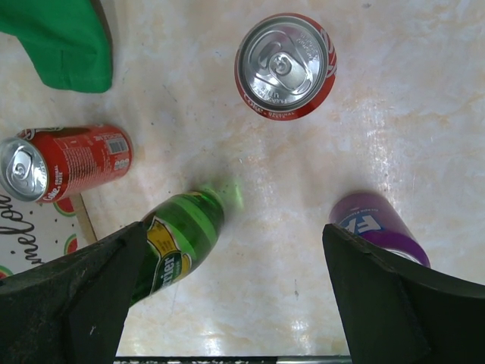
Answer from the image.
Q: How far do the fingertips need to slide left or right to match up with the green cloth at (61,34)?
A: Left 17.4 centimeters.
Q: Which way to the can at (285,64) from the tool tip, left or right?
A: Right.
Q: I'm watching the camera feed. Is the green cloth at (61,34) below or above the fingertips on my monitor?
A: Above.
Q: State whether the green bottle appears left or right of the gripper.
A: Left.
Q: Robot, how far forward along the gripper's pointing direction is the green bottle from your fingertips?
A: ~5.4 centimeters.
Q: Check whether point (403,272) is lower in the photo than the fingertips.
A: Yes.
